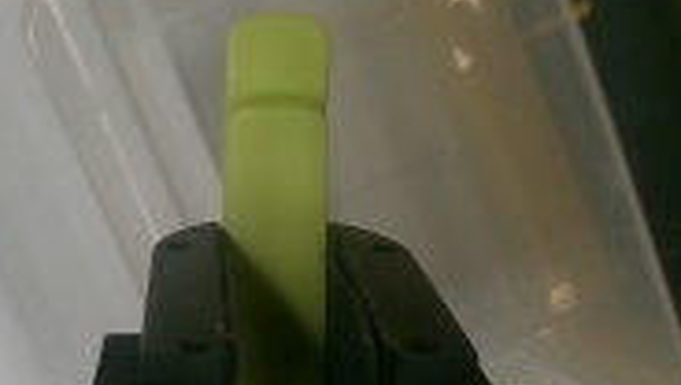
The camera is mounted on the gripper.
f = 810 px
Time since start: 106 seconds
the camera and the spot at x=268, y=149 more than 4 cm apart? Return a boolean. true
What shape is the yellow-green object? Long and narrow with rounded corners
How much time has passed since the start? 106 seconds have passed since the start.
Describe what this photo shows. A dark gripper is holding a long yellow-green object between its two fingers. Behind it is a clear plastic container or tray, with a pale surface to the left and a dark area at the right. The picture is a bit blurry.
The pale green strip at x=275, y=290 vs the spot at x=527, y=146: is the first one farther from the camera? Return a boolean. false
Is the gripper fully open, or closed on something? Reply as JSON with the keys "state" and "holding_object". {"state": "closed on an object", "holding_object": true}
